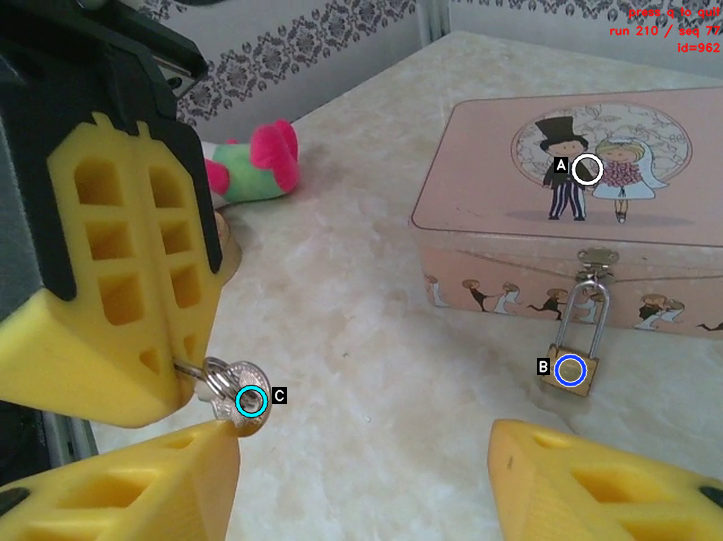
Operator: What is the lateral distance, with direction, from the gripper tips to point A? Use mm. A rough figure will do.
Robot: 157mm right
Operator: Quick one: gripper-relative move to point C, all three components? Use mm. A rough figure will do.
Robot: 24mm left / 7mm up / 6mm forward
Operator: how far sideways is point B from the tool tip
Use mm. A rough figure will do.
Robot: 133mm right
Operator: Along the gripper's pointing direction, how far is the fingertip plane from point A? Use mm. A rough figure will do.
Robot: approximately 237mm
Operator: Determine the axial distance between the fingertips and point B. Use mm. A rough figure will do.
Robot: approximately 158mm
